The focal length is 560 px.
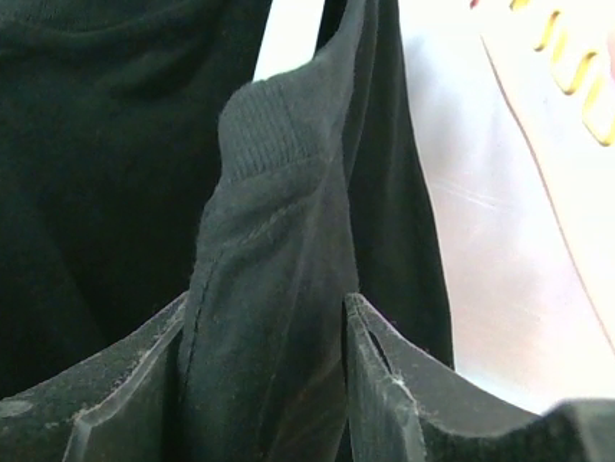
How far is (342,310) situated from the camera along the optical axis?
0.14 metres

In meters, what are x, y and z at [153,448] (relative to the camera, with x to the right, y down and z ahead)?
(-0.027, 0.038, 0.097)

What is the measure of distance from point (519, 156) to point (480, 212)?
2.64 inches

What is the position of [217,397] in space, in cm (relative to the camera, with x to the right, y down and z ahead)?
(-1.7, 3.2, 10.5)

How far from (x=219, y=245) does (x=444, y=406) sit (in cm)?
5.3

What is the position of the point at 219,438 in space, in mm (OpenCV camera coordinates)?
(-17, 39, 105)

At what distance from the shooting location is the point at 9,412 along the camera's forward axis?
71 millimetres

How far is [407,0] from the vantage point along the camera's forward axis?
16.84 inches

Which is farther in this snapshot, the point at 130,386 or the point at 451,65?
the point at 451,65

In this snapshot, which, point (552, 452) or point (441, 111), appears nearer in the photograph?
point (552, 452)

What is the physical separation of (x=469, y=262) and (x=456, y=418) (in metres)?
0.49

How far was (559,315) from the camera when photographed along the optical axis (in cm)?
51.7

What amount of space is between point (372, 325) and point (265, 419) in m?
0.03

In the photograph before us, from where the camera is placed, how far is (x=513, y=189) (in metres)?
0.47

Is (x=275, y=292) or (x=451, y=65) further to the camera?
(x=451, y=65)

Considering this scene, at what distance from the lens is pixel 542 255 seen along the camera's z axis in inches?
19.41

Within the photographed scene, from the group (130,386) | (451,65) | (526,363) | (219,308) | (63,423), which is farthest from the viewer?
(526,363)

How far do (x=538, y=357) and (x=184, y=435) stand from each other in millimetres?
525

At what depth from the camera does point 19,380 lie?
16.7cm

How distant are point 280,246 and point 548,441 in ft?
0.25

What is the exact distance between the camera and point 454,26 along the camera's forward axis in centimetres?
42.0

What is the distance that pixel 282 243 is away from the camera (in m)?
0.11

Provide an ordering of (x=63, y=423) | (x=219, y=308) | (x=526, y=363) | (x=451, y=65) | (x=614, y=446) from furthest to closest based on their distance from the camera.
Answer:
1. (x=526, y=363)
2. (x=451, y=65)
3. (x=219, y=308)
4. (x=63, y=423)
5. (x=614, y=446)
